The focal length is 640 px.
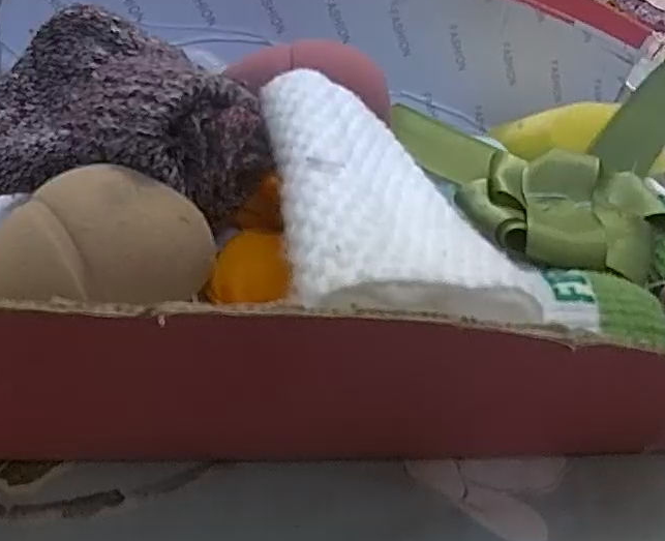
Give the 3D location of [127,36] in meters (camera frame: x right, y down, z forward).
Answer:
(-0.046, -0.060, 0.144)

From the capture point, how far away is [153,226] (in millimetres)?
127

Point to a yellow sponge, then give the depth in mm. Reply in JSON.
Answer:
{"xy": [561, 132], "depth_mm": 215}

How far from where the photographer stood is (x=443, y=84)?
269 millimetres

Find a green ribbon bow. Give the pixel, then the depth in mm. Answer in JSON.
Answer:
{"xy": [561, 205], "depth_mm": 186}

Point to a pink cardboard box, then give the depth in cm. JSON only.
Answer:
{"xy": [281, 396], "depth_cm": 11.6}

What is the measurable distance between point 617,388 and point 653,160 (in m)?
0.123

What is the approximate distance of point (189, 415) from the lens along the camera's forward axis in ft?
0.376

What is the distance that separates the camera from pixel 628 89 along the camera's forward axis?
0.278 metres

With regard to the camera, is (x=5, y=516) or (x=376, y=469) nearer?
(x=5, y=516)

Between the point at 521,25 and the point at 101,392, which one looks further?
the point at 521,25

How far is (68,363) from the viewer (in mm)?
98

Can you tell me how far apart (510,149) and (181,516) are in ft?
0.586

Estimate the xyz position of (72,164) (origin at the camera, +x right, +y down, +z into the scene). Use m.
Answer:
(-0.057, -0.026, 0.136)

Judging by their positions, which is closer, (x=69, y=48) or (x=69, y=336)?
(x=69, y=336)

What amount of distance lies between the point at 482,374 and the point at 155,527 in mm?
71

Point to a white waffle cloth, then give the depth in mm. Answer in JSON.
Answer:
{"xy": [385, 210], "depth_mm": 123}

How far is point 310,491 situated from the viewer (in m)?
0.130

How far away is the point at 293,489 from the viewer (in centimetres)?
12.9

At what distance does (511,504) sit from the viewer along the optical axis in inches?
5.69

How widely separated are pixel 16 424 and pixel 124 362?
0.028 m
